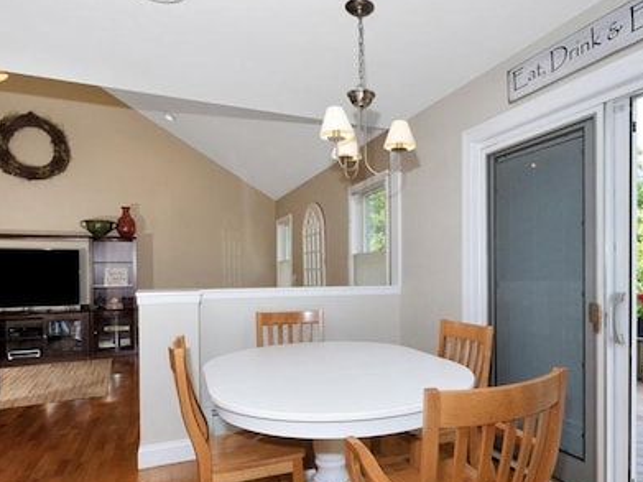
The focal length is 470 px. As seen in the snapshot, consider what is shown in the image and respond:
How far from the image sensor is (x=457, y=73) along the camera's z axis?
279cm

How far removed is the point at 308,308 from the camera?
3.51 meters

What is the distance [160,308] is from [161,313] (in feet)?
0.10

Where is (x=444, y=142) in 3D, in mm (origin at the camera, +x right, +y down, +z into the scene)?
(828, -649, 3095)

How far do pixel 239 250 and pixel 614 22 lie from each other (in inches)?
249

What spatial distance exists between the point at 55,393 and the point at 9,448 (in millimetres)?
1540

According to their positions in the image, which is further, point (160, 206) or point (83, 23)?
point (160, 206)

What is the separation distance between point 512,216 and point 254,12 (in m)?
1.66

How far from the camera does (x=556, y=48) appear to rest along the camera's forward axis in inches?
85.0

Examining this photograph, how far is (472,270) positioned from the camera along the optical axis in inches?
110

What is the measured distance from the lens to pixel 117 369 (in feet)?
19.4

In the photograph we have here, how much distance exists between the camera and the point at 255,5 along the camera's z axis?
88.7 inches

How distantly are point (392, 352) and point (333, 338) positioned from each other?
128 centimetres

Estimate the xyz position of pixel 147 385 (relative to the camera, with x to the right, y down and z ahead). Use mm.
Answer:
(-1008, 865, 2921)

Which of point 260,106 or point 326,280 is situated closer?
point 260,106

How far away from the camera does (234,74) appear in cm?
303

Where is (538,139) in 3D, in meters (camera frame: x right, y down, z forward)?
(1.15, -0.54, 2.39)

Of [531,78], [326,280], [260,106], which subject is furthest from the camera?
[326,280]

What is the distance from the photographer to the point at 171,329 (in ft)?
9.77

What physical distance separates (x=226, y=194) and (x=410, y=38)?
216 inches

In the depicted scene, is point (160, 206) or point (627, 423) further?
point (160, 206)

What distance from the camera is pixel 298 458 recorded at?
5.93 ft

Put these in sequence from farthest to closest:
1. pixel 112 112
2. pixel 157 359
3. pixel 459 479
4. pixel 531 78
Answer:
pixel 112 112
pixel 157 359
pixel 531 78
pixel 459 479
